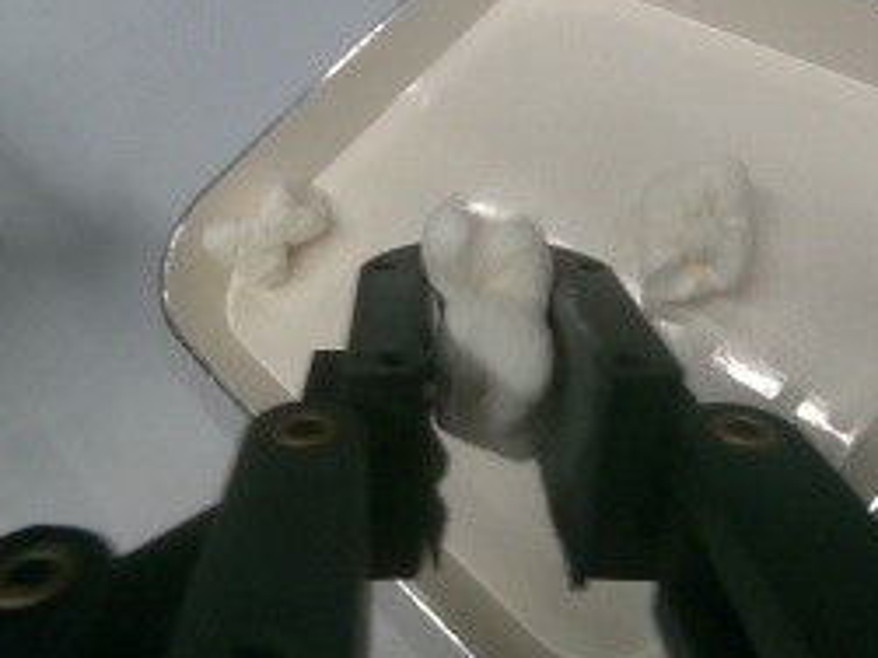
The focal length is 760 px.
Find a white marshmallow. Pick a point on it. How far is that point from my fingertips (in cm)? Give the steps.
Where the fingertips would meet: at (464, 331), depth ≈ 11.2 cm
White marshmallow: at (697, 197), depth ≈ 14.9 cm
Ahead = object depth − fingertip depth = 14.9 − 11.2 = 3.7 cm
Right of the fingertips ≈ 4.9 cm
Down from the fingertips ≈ -2.3 cm
Straight-line distance = √(ahead² + right² + down²) = √(3.7² + 4.9² + (-2.3)²) = 6.6 cm
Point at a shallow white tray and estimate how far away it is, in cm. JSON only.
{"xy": [610, 54], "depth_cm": 19.2}
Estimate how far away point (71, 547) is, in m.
0.060
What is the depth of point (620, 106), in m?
0.183
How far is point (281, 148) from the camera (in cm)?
19.2
